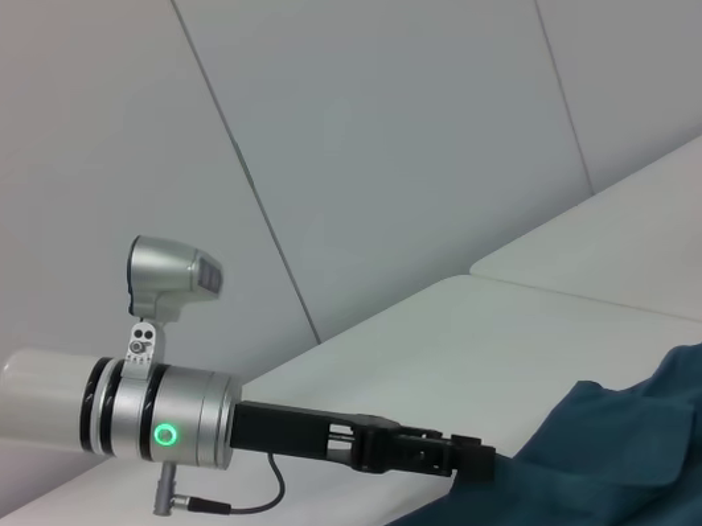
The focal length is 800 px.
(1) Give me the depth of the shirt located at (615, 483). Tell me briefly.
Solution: Its depth is about 450 mm.
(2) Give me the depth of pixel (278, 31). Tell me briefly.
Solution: Its depth is about 829 mm.
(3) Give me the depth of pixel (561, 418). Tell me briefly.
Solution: Its depth is about 499 mm.
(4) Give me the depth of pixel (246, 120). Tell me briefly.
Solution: Its depth is about 834 mm.
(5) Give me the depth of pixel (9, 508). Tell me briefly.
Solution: Its depth is about 800 mm.
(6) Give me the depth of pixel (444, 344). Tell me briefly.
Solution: Its depth is about 740 mm.
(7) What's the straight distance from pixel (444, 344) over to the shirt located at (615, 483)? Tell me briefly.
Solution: They're about 300 mm apart.
